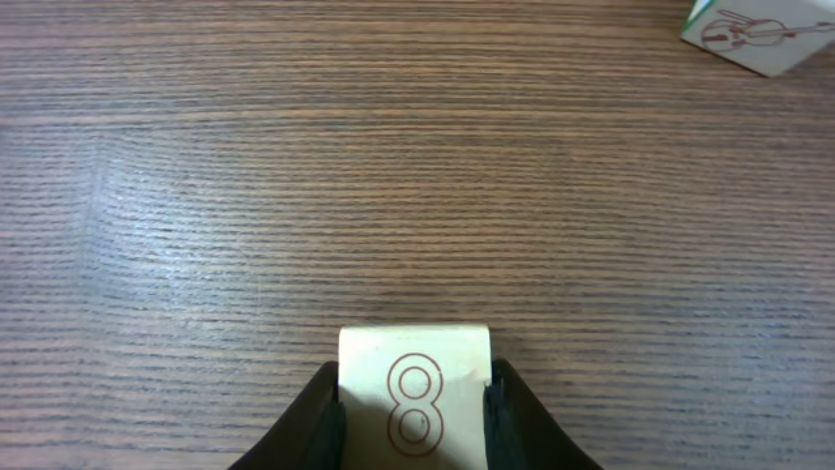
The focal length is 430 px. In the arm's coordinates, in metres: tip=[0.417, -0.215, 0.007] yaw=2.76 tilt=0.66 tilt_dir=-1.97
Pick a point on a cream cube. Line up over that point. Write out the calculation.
Cream cube: at (415, 393)
Where the gripper would land: (414, 386)
Gap right in the image ~ 0.000 m
Gap up in the image ~ 0.000 m
Image right, in the arm's axes = (cos(yaw), sin(yaw)) = (cos(2.76), sin(2.76)) = (-0.928, 0.372)
Image up, in the arm's axes = (-sin(yaw), cos(yaw)) = (-0.372, -0.928)
Move = gap right * image right + gap up * image up = 0.000 * (-0.928, 0.372) + 0.000 * (-0.372, -0.928) = (0.000, 0.000) m
New position = tip + move = (0.417, -0.215) + (0.000, 0.000) = (0.417, -0.215) m
Length of the move = sqrt(0.000**2 + 0.000**2) = 0.000 m
Already lined up (within 0.02 m)? 0.000 < 0.02, so yes
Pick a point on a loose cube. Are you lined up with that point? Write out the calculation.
Loose cube: at (763, 33)
Where the gripper would land: (414, 386)
Gap right in the image ~ 0.096 m
Gap up in the image ~ 0.092 m
Image right, in the arm's axes = (cos(yaw), sin(yaw)) = (cos(2.76), sin(2.76)) = (-0.928, 0.372)
Image up, in the arm's axes = (-sin(yaw), cos(yaw)) = (-0.372, -0.928)
Move = gap right * image right + gap up * image up = 0.096 * (-0.928, 0.372) + 0.092 * (-0.372, -0.928) = (-0.123, -0.050) m
New position = tip + move = (0.417, -0.215) + (-0.123, -0.050) = (0.294, -0.265) m
Length of the move = sqrt((-0.123)**2 + (-0.050)**2) = 0.133 m
Lined up (within 0.02 m)? 0.133 >= 0.02, so no
